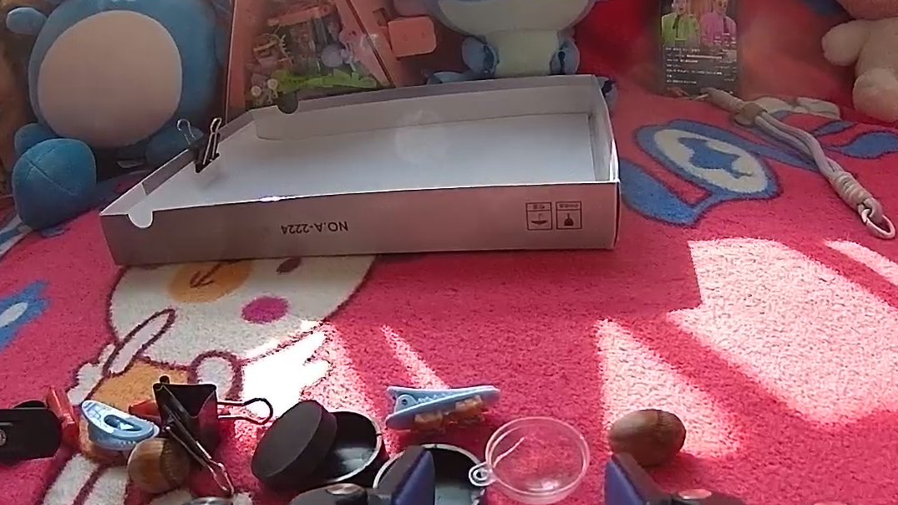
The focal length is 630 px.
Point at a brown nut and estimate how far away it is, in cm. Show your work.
Position in the image: (646, 436)
Edges: (617, 419), (678, 452)
Size in pixels = √((678 - 617)² + (452 - 419)²) = 69 px
Actual size ≈ 2.2 cm
Distance = focal length × actual size / size in pixels = 630 × 2.2 / 69 = 20.1 cm
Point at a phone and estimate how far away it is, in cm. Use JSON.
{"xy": [700, 19], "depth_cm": 51.7}
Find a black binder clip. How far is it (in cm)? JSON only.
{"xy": [207, 148], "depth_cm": 41.8}
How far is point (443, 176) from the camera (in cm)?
39.0
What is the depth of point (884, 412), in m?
0.190
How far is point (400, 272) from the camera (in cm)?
29.7
